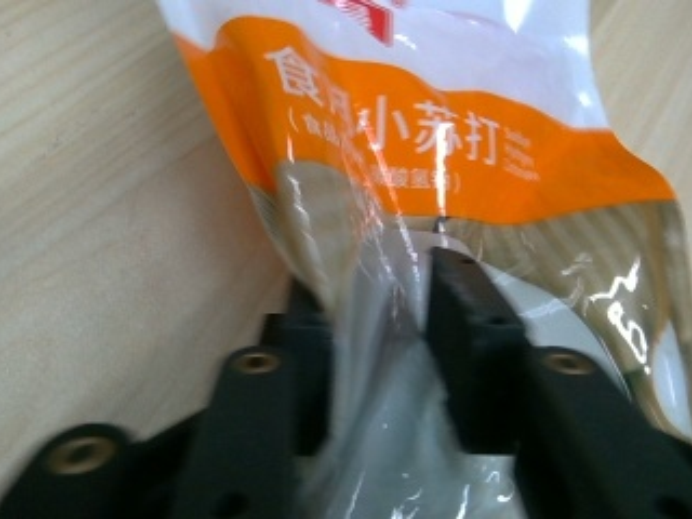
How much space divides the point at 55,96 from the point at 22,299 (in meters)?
0.057

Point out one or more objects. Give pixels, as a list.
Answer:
- bag (446, 139)

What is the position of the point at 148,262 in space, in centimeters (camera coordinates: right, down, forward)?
(-4.9, 0.1, 11.7)

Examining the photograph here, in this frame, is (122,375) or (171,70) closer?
(122,375)

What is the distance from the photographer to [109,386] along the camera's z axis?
10.5 cm

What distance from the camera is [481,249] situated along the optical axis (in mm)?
126

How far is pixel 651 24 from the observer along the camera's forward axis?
0.690ft

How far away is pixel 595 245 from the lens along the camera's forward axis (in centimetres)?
14.9

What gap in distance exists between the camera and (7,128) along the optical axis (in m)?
0.119

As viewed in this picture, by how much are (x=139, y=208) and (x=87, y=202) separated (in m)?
0.012

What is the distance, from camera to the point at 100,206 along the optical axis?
0.118 m

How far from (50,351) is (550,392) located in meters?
0.103

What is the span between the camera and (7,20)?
0.129 metres

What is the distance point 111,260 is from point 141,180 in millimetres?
23

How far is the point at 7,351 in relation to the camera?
0.335 ft

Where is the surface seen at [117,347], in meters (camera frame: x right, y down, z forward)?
(-0.053, 0.020, 0.108)

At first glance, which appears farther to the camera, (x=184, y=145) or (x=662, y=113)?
(x=662, y=113)

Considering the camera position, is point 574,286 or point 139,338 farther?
point 574,286
